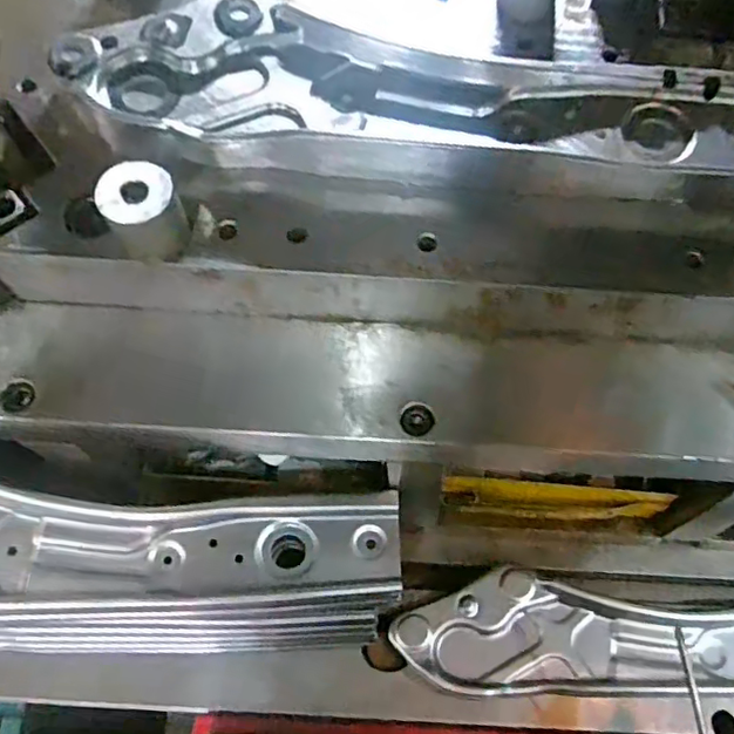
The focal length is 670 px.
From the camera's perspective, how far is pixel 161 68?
0.462 meters

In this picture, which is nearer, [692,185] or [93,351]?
[692,185]

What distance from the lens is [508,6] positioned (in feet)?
1.625

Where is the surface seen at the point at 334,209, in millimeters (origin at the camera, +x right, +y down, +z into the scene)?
(-17, -91, 451)

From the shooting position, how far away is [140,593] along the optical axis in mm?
482

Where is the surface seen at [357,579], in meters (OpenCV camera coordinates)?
(-0.007, 0.158, 0.476)

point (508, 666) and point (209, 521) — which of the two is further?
point (508, 666)

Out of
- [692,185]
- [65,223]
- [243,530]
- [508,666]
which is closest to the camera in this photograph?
[692,185]

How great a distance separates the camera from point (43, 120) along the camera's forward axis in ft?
1.569

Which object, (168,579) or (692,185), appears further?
(168,579)

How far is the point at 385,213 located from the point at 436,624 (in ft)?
1.105

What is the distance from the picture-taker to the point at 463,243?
0.455 m

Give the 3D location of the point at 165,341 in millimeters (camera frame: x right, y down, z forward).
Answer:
(-127, -10, 462)

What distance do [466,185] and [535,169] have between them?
0.139 ft

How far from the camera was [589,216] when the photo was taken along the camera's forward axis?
1.402ft

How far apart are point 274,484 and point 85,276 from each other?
20.9cm

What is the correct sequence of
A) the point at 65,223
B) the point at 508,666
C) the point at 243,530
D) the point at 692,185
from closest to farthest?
the point at 692,185
the point at 65,223
the point at 243,530
the point at 508,666

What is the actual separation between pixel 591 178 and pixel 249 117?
20.5 centimetres

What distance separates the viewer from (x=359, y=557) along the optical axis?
0.480 metres

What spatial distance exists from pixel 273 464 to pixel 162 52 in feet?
0.957

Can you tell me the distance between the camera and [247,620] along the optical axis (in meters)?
0.517

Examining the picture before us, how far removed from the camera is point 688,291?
40.7 cm
